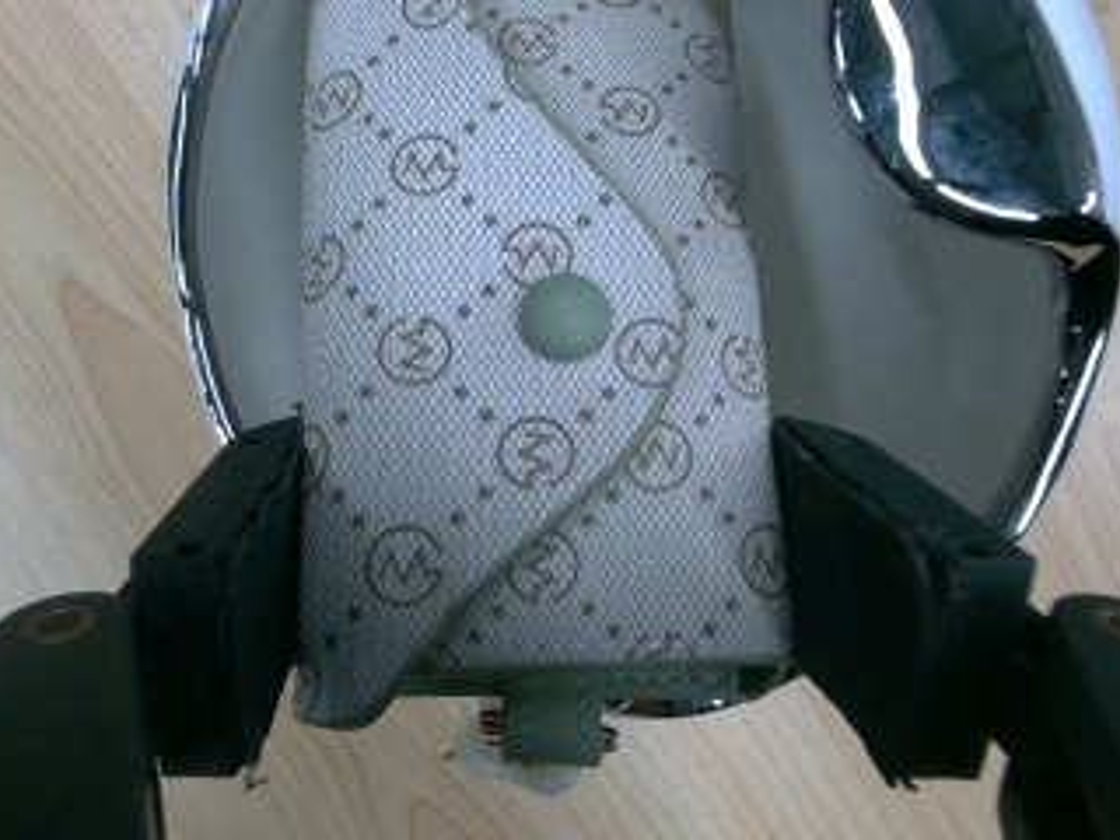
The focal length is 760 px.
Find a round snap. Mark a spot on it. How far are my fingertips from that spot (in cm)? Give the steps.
Where the fingertips would meet: at (538, 463), depth ≈ 11.2 cm
Round snap: at (565, 320), depth ≈ 8.5 cm
Forward = object depth − fingertip depth = 8.5 − 11.2 = -2.7 cm
Right of the fingertips ≈ 0.1 cm
Down from the fingertips ≈ -1.8 cm
Distance = √(forward² + right² + down²) = √((-2.7)² + 0.1² + (-1.8)²) = 3.2 cm
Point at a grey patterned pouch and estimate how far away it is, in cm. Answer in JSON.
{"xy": [439, 246], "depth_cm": 8.8}
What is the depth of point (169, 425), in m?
0.181
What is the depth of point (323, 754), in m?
0.189
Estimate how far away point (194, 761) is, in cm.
7.0
